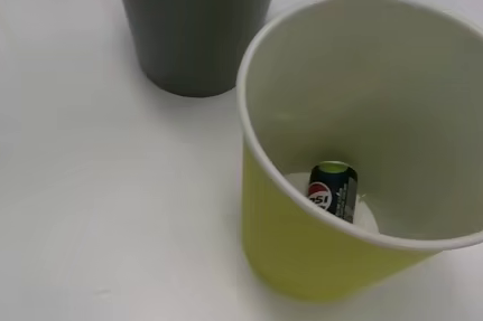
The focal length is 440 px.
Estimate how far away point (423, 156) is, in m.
0.392
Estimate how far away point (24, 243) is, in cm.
46.9
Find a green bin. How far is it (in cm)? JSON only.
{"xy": [298, 261], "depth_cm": 34.6}
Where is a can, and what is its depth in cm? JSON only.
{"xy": [332, 188], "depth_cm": 44.3}
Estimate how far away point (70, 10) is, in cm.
61.9
